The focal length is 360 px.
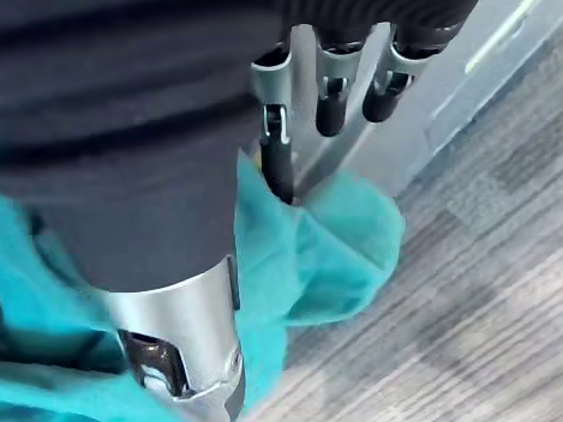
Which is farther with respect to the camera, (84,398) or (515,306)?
(515,306)

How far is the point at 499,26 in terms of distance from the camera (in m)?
0.211

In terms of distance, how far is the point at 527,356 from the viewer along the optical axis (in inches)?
12.45

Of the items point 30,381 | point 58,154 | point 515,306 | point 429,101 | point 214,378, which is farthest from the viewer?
point 515,306

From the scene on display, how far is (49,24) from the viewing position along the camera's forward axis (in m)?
0.037

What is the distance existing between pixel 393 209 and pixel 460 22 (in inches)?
3.00

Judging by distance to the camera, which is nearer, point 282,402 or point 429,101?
point 429,101

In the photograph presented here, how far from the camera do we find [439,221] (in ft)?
1.144

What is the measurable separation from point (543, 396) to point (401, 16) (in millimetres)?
366

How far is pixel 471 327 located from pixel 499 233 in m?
0.090

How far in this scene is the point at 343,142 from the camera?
0.170 meters

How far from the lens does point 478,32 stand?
199 mm

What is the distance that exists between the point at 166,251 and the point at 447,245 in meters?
0.343

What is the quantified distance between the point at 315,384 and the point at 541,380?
8.24 inches

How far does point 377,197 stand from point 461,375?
280mm

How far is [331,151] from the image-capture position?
0.168 m

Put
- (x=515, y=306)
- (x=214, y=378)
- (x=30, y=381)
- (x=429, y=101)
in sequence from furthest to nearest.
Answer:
1. (x=515, y=306)
2. (x=429, y=101)
3. (x=30, y=381)
4. (x=214, y=378)

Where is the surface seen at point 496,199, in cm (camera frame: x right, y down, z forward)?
(19.1, -1.0, 32.9)

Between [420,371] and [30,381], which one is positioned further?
[420,371]

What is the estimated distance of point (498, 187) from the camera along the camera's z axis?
328 mm

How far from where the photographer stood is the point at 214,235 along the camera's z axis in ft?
0.170

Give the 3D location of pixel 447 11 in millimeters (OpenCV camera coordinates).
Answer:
(32, -39, 71)

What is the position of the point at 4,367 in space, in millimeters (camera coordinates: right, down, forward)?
(-79, 44, 101)
